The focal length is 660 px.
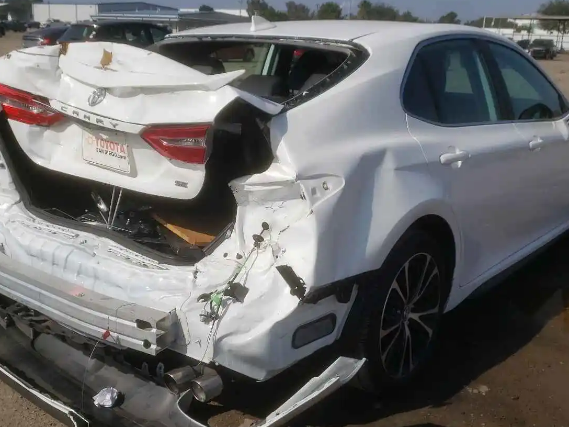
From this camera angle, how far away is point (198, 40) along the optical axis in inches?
150

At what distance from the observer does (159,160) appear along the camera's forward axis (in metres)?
2.57

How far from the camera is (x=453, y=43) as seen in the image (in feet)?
12.0

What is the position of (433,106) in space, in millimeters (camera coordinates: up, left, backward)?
(526, -734, -3266)

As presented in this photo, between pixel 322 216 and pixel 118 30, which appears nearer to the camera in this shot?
pixel 322 216

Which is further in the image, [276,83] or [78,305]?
[276,83]

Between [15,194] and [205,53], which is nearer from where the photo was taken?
[15,194]

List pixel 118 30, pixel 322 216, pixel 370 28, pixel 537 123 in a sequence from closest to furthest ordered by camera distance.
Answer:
1. pixel 322 216
2. pixel 370 28
3. pixel 537 123
4. pixel 118 30

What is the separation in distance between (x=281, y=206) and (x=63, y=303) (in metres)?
1.00

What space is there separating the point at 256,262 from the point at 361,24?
1.82 m

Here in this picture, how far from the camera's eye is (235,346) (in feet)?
7.71

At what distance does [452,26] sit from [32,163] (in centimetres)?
243

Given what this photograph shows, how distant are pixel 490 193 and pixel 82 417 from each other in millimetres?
2322

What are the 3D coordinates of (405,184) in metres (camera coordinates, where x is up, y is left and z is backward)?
(0.12, -0.51, -2.80)

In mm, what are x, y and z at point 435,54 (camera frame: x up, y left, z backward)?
(821, -780, -3439)

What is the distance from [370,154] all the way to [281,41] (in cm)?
106

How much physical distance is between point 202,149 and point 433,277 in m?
1.40

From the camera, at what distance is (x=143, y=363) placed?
2681 millimetres

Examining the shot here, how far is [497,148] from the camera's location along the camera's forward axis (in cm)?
357

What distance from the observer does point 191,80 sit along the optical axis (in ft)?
8.06

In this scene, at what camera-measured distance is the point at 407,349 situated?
3164 mm

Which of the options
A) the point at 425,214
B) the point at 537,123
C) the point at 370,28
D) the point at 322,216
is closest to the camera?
the point at 322,216

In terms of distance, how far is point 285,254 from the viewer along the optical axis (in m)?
2.34
